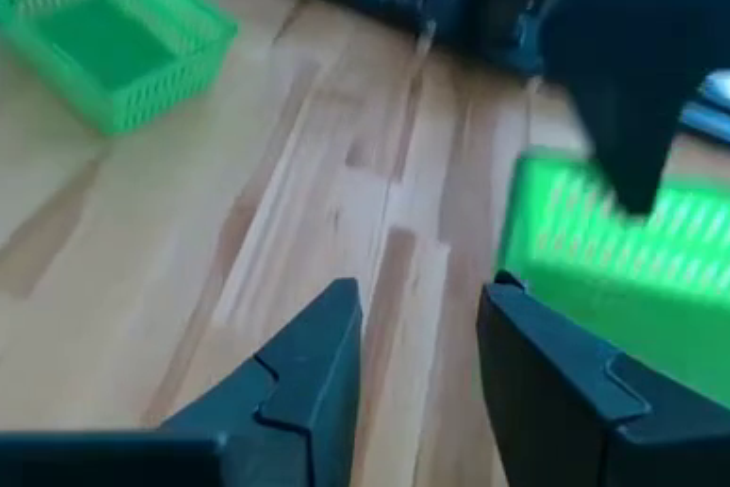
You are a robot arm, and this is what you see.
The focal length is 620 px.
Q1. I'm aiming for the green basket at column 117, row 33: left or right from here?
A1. Left

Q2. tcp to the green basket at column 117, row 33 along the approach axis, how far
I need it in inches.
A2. 14.8 inches

